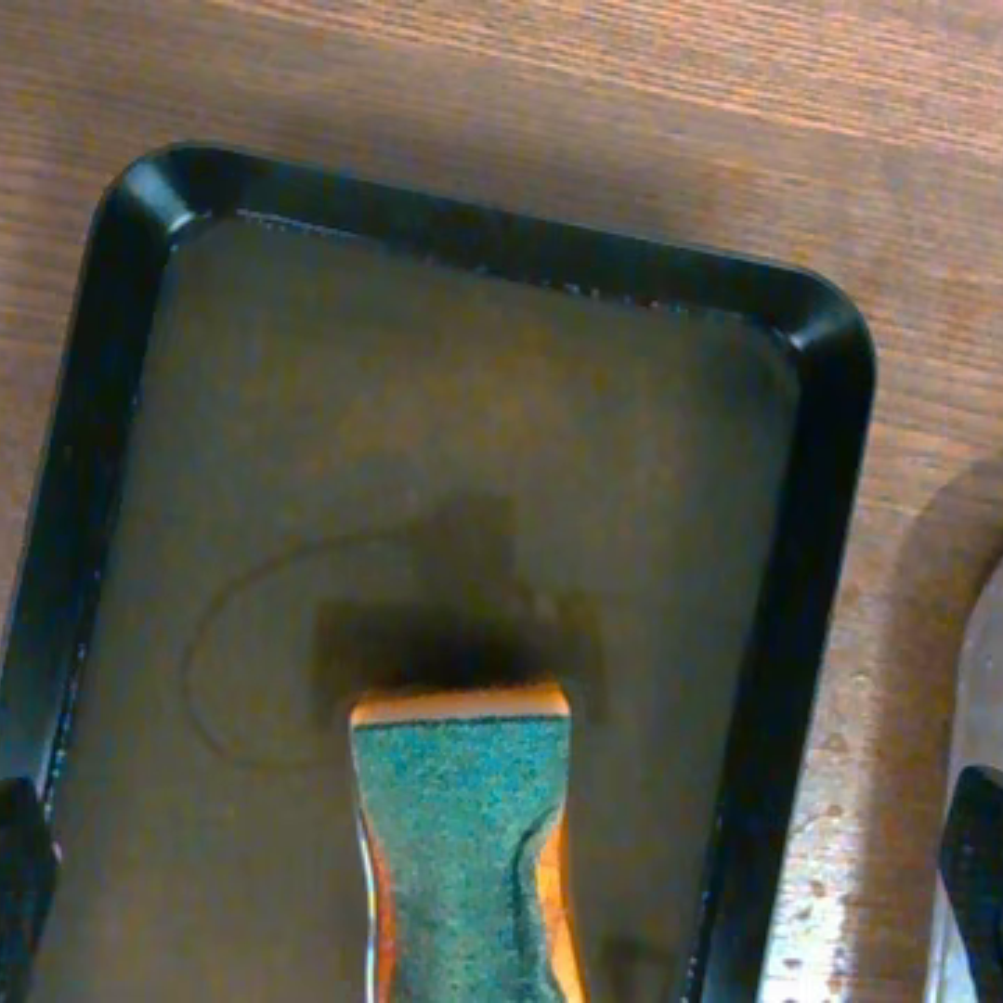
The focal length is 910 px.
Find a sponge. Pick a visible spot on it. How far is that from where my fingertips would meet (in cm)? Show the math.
Where the fingertips would meet: at (495, 823), depth ≈ 9.5 cm
Sponge: at (458, 809), depth ≈ 19.8 cm
Ahead = object depth − fingertip depth = 19.8 − 9.5 = 10.3 cm
Right of the fingertips ≈ -0.9 cm
Down from the fingertips ≈ 3.3 cm
Distance = √(ahead² + right² + down²) = √(10.3² + (-0.9)² + 3.3²) = 10.9 cm
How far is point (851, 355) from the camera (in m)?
0.222
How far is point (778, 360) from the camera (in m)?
0.251
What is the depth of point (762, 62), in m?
0.260
